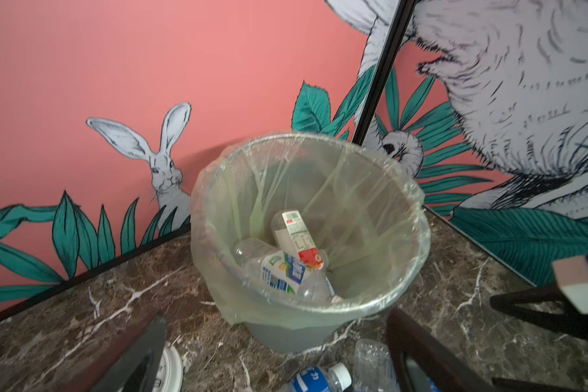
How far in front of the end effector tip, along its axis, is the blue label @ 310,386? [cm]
11.3 centimeters
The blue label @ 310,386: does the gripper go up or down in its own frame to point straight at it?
down
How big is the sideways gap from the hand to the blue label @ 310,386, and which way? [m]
0.056 meters to the right
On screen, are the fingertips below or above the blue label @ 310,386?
above
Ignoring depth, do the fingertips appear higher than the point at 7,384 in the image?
yes
